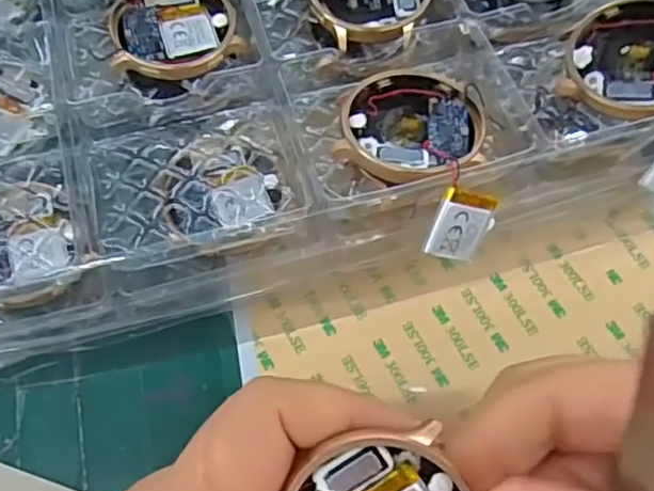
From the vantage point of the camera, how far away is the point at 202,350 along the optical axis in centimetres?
23.0

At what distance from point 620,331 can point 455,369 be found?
63 mm

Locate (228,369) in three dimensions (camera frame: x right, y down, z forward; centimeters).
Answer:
(-3.5, 4.5, 22.8)

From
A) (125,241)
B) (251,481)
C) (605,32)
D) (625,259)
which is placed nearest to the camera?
(251,481)

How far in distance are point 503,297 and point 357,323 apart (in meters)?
0.06

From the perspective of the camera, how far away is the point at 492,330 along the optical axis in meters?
0.24

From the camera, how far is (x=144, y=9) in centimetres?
23.4

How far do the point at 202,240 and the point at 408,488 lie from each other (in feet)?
0.31

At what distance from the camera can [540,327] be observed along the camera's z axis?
243 mm

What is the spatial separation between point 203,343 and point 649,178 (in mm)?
157

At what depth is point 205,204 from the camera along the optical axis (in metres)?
0.20

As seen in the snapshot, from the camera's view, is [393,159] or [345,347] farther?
[345,347]

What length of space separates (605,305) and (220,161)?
151mm

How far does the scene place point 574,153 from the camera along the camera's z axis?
0.22m

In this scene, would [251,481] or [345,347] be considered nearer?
[251,481]

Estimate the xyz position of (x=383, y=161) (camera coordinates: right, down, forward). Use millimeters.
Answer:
(17, -25, 198)

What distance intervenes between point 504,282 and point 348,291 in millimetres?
59

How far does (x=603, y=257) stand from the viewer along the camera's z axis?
254 mm

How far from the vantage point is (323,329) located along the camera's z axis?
0.773 feet

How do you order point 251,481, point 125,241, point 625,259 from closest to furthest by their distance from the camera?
point 251,481 < point 125,241 < point 625,259

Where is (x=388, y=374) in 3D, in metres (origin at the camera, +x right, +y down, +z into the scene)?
(0.022, 0.046, 0.232)

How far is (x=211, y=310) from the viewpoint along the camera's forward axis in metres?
0.23

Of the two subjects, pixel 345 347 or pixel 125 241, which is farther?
pixel 345 347
